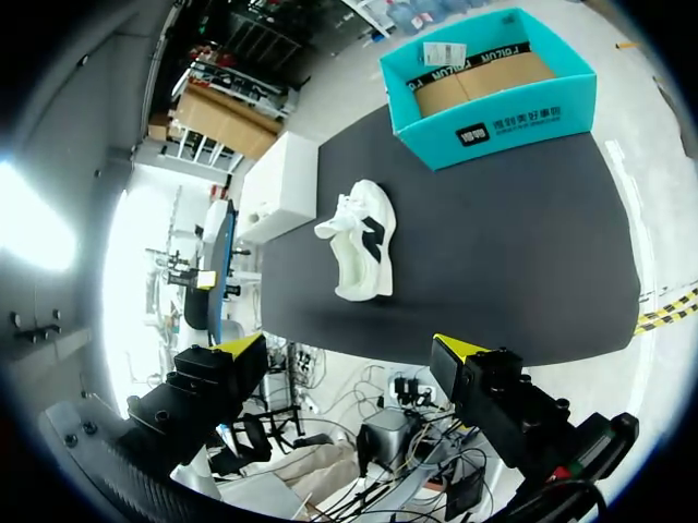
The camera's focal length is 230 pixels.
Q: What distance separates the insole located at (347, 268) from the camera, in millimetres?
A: Roughly 515 millimetres.
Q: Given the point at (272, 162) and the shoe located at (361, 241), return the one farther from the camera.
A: The point at (272, 162) lies farther out.
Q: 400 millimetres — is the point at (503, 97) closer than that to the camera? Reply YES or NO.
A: YES
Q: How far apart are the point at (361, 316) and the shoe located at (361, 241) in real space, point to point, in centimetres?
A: It's about 19.9 centimetres.
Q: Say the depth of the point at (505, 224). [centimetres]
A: The depth is 34.8 centimetres.
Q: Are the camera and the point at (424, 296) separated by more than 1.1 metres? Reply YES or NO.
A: NO
